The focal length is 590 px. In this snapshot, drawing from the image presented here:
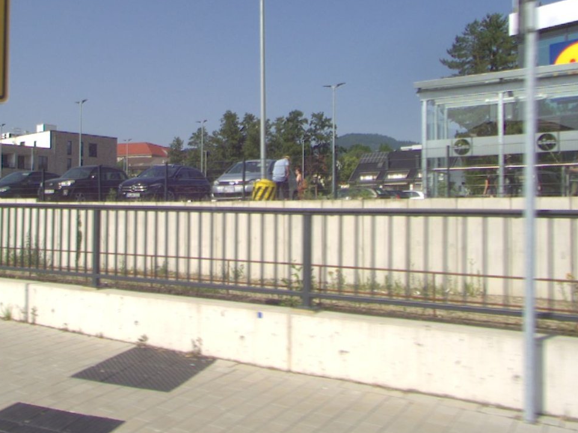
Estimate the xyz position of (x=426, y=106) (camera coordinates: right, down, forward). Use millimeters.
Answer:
(3025, -2414, 14133)

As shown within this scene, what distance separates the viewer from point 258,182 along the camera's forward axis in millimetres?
15914

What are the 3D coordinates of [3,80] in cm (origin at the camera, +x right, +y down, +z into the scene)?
(-369, -170, 711)

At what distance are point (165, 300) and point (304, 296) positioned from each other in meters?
3.48

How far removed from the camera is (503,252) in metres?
13.0

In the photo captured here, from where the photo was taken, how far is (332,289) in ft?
43.9

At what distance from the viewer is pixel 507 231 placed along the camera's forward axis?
12920 millimetres

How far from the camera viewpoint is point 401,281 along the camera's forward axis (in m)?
13.8

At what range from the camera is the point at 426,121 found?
14.1 meters

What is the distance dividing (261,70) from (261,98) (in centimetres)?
75

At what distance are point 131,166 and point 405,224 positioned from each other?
8.07 m

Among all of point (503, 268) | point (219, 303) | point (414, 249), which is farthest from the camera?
point (414, 249)

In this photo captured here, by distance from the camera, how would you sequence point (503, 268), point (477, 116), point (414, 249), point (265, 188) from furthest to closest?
point (477, 116) > point (265, 188) > point (414, 249) > point (503, 268)

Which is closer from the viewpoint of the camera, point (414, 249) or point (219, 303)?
point (219, 303)

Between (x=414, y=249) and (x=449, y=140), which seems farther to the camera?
(x=449, y=140)

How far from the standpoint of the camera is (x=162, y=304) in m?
12.7

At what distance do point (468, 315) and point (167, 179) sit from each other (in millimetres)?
9157

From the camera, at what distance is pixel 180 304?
12.4 m

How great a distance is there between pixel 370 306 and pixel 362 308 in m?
0.15

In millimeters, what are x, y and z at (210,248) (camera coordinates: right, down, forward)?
(-2145, 846, 16004)

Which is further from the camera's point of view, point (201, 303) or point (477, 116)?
point (477, 116)

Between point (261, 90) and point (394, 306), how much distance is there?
7.28m

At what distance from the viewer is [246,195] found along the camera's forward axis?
51.3 ft
